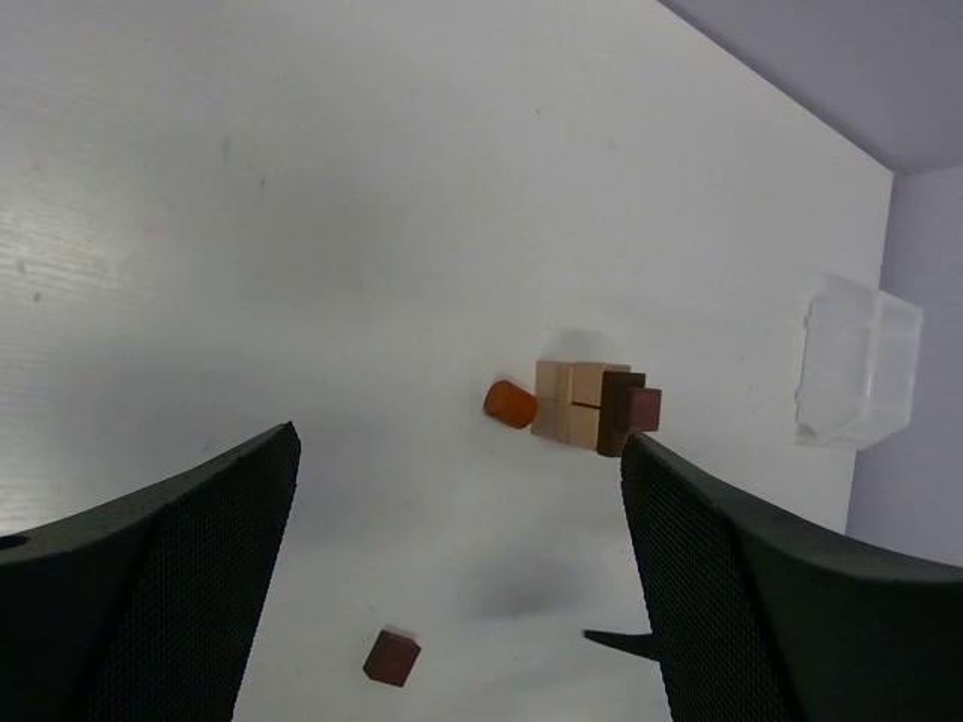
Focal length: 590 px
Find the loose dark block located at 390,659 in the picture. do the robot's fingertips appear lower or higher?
Higher.
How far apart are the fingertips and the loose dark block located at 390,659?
12.9 inches.
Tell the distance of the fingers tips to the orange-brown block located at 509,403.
11.3 inches.
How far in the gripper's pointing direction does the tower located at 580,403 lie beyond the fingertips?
6.9 inches.
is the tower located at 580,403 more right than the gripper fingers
Yes.
